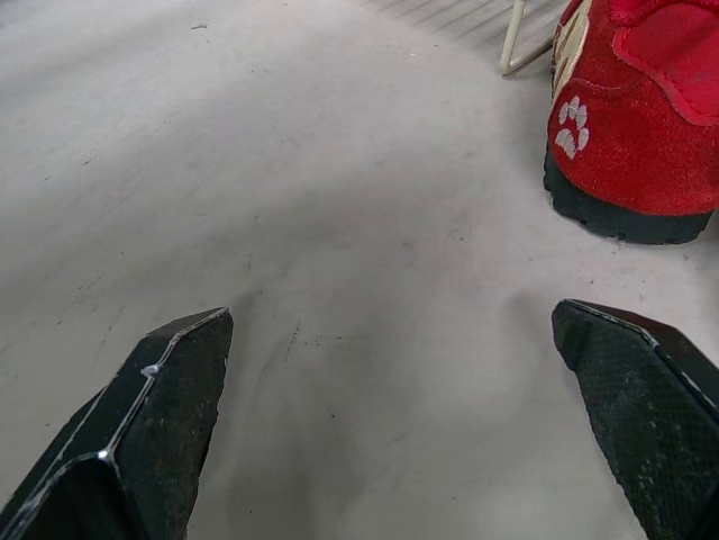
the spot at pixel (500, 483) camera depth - 3.5 in.
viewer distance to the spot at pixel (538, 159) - 5.8 in.
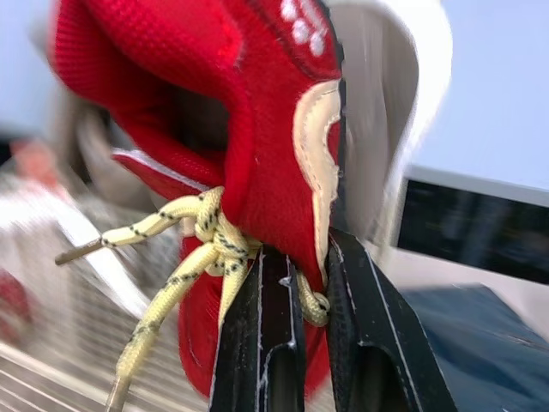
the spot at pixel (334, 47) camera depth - 2.8 in.
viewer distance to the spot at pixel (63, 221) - 7.4 in.
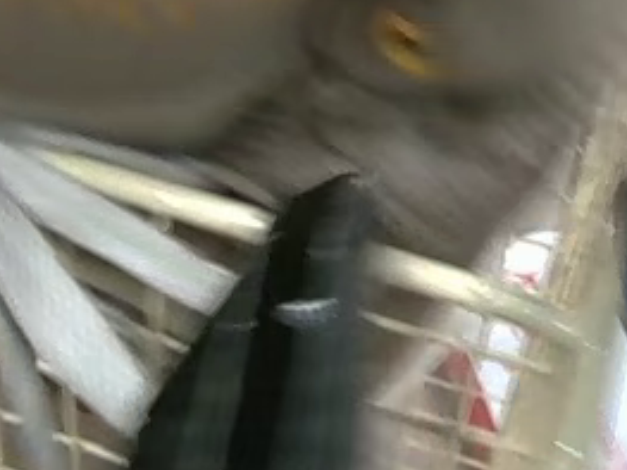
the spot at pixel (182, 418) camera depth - 2.7 in.
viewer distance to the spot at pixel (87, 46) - 3.4 in.
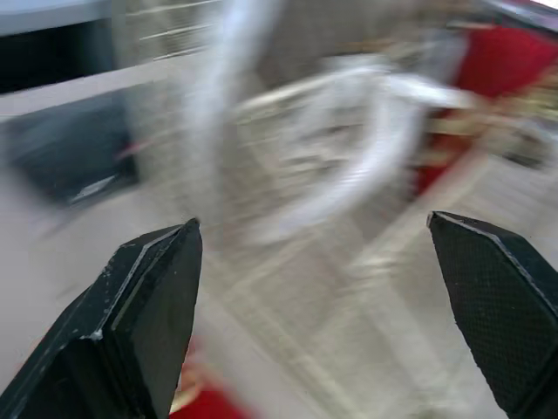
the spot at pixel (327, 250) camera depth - 12.6 in.
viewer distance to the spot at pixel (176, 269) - 3.0 in.
